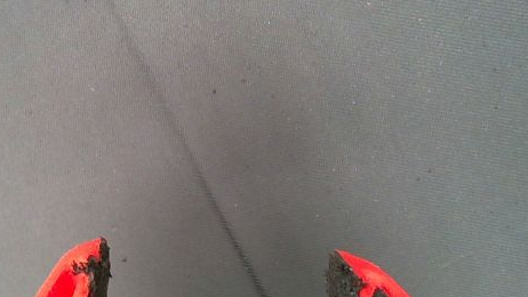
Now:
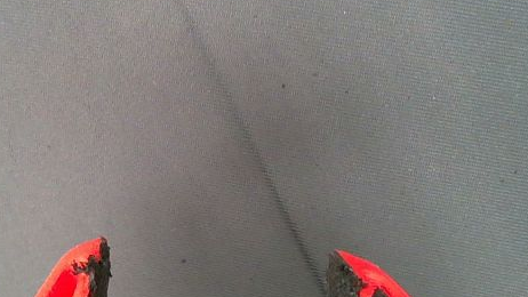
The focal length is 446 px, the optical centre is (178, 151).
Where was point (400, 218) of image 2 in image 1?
[327, 216]
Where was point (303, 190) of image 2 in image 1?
[235, 190]
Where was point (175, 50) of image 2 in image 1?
[111, 59]
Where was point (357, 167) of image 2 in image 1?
[285, 168]
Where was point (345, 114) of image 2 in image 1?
[272, 118]
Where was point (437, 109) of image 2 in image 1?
[357, 112]
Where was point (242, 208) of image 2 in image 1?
[179, 208]
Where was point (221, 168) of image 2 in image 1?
[157, 170]
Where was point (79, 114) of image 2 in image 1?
[21, 120]
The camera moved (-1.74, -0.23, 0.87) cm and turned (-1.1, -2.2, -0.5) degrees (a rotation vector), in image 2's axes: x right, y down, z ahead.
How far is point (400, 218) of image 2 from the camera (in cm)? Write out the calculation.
In image 1: (327, 216)
Lens distortion: small
With the camera's turn undone = (327, 216) rotated by (1.1, 2.2, 0.5) degrees = (345, 209)
Parallax in x = 345 − 400 = -55 px
Pixels from centre = 345 − 178 = 167 px
Depth = (focal length × move right − pixels from centre × move ahead) / parallax = (446 × (-1.74) − 167 × 0.87) / (-55) = (-776.04 − 145.29) / (-55) = -921.33 / (-55) = 16.8 cm
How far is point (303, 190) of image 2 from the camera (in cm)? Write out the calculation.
In image 1: (235, 190)
Lens distortion: small
With the camera's turn undone = (235, 190) rotated by (1.1, 2.2, 0.5) degrees = (252, 182)
Parallax in x = 252 − 303 = -51 px
Pixels from centre = 252 − 178 = 74 px
Depth = (focal length × move right − pixels from centre × move ahead) / parallax = (446 × (-1.74) − 74 × 0.87) / (-51) = (-776.04 − 64.38) / (-51) = -840.42 / (-51) = 16.5 cm
